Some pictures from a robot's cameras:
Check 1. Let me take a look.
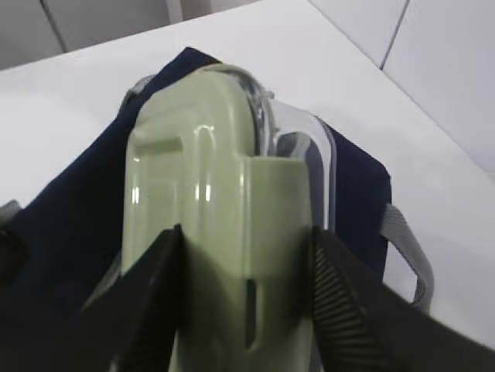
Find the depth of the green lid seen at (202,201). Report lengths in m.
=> 0.106
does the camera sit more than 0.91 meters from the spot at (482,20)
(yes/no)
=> no
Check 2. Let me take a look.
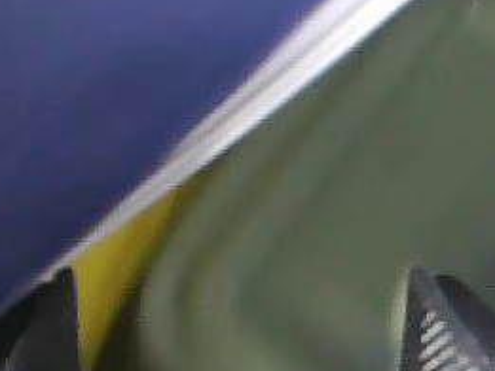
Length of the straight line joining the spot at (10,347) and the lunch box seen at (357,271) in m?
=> 0.166
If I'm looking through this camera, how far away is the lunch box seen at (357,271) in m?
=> 0.253
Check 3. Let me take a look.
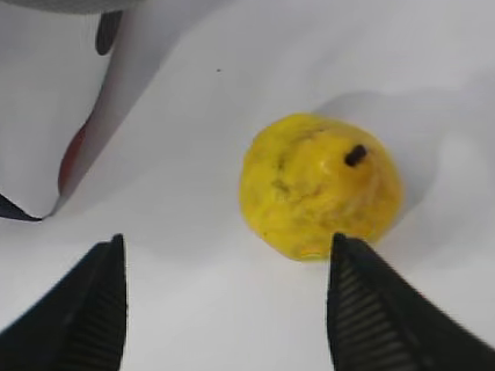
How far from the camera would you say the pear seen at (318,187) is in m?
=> 0.226
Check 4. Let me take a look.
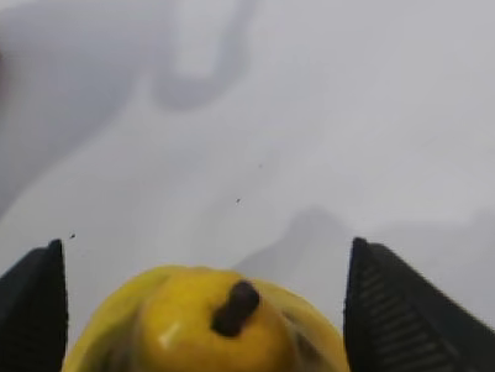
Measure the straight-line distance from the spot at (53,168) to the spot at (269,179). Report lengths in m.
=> 0.090
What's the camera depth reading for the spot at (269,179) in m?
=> 0.226
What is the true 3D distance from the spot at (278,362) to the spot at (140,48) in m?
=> 0.223
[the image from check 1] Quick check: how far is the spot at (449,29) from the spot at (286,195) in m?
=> 0.429
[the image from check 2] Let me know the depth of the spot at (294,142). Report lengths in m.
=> 0.271
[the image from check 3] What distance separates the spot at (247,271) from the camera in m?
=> 0.301
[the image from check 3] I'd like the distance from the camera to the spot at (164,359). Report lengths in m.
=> 0.299
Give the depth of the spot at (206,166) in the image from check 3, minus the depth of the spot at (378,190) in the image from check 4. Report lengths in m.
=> 0.105
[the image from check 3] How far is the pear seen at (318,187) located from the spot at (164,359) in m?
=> 0.136
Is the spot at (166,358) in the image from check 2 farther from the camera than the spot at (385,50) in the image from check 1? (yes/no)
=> no
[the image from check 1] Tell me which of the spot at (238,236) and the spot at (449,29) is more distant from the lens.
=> spot at (449,29)
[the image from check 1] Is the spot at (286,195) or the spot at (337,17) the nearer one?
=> spot at (286,195)
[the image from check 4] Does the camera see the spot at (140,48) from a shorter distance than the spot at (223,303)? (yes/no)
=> no
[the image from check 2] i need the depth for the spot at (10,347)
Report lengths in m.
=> 0.096
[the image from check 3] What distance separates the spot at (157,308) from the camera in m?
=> 0.306
